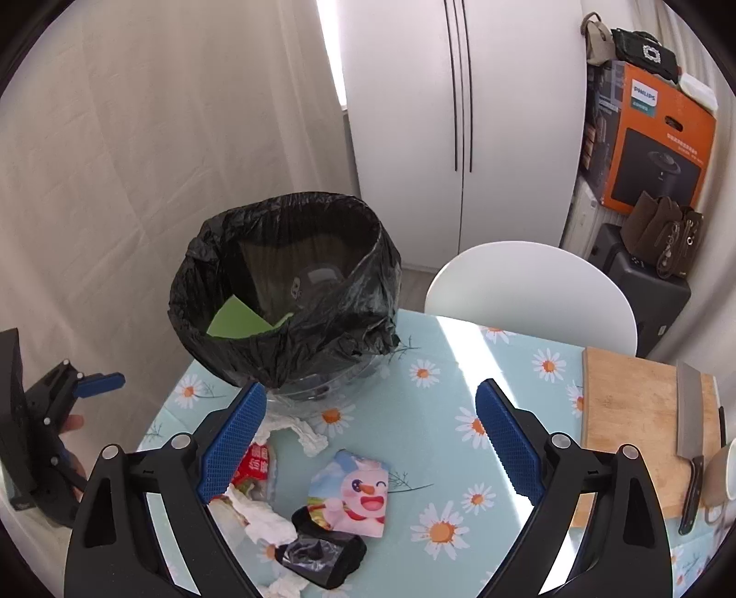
### which one closer to camera, point (x=530, y=428) or point (x=571, y=214)? Reply in plain English.
Point (x=530, y=428) sits closer.

### How far off is point (x=165, y=157) from whoever took this picture? In millimetres, please. Reply in plain English.
It's about 439 mm away.

### Checking: how far is point (x=290, y=301) from point (x=165, y=157)? In millimetres, please. Reply in plain English.
My estimate is 454 mm.

### What's the camera's distance to point (x=201, y=411)? In millimetres, please. Reply in plain English.
The camera is 351 mm from point (x=201, y=411).

### Along the camera's optical axis, how much farther is point (x=440, y=173) than point (x=511, y=453)? In millimetres, please. Reply in plain English.
Depth difference is 1039 mm.

### point (x=290, y=301) further than 1000 mm from cam
no

### Straight-line distance, point (x=571, y=214) to point (x=530, y=428)? In millimetres, please. Reply in plain English.
I get 1306 mm.

